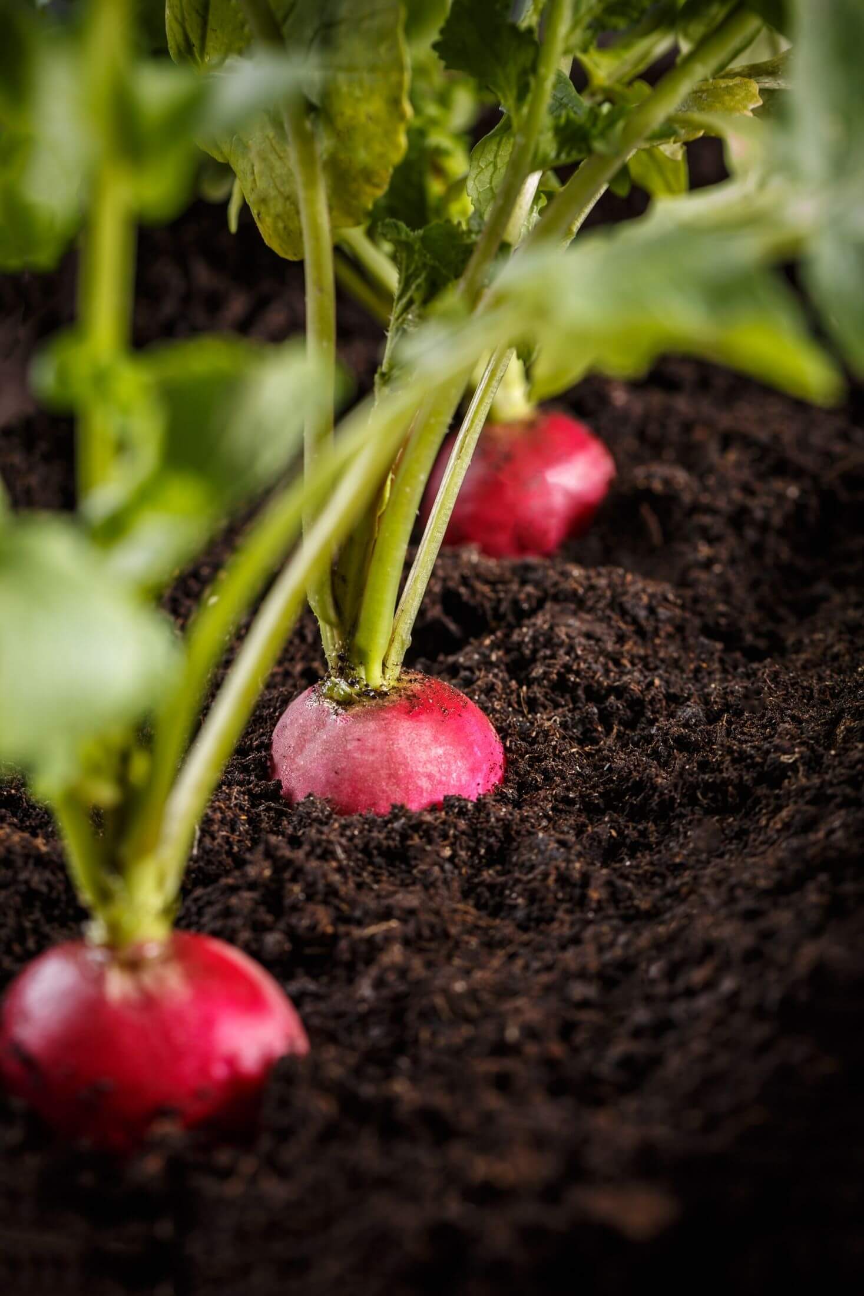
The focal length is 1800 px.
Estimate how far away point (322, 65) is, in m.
0.231
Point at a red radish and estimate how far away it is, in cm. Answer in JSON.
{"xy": [386, 747], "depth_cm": 24.6}
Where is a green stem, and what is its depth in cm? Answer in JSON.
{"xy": [316, 334], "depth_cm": 24.2}
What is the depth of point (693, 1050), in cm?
19.0
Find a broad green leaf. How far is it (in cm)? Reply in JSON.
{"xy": [664, 307], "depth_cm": 16.8}
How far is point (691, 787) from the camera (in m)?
0.251
